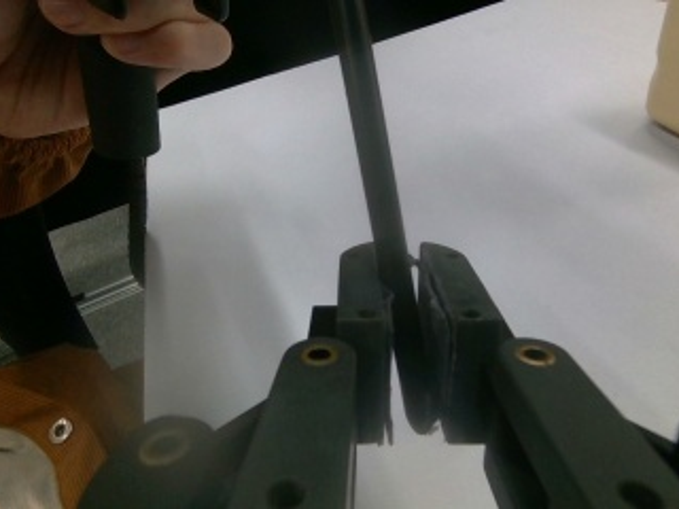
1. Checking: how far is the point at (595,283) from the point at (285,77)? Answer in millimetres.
About 391mm.
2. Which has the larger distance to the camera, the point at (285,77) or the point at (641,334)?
The point at (285,77).
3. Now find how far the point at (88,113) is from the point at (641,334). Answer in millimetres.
About 231mm.
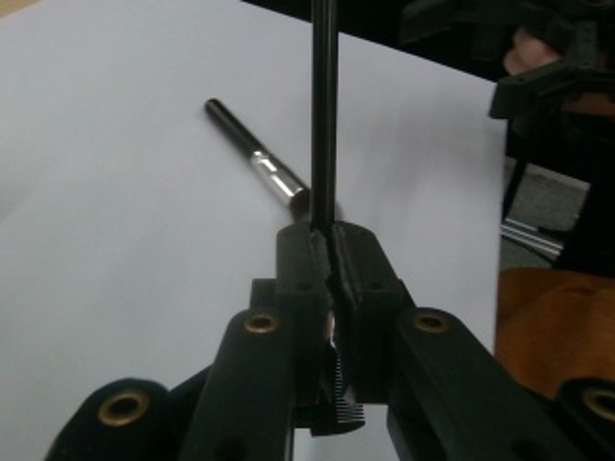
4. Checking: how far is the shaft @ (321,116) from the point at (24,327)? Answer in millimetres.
About 197mm.
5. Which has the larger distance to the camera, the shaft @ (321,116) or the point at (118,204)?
The point at (118,204).
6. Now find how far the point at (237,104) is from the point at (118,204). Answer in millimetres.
About 151mm.
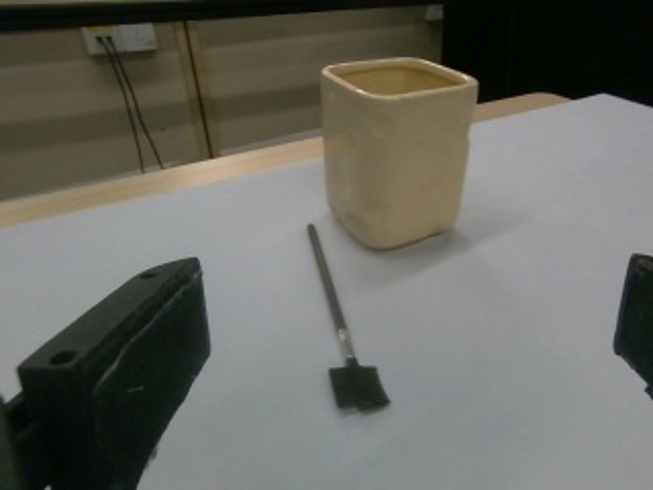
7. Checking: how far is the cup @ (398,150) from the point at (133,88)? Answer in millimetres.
About 1254mm.
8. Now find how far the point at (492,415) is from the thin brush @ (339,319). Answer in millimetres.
About 95mm.
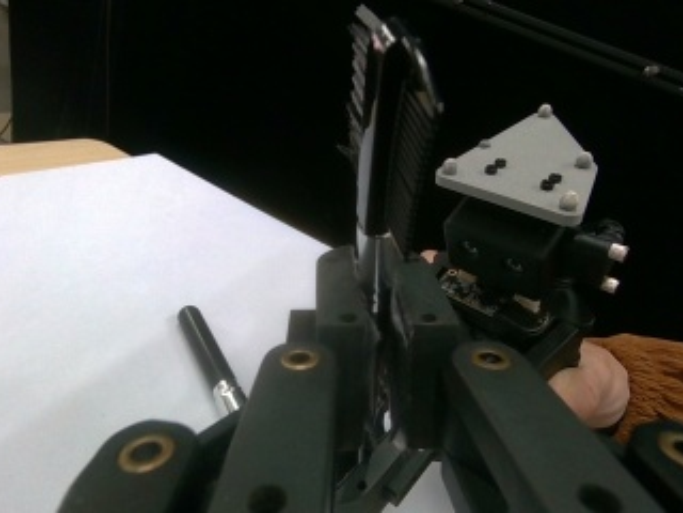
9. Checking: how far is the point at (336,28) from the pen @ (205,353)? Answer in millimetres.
About 803mm.
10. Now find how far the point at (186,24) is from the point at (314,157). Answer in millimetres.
About 460mm.
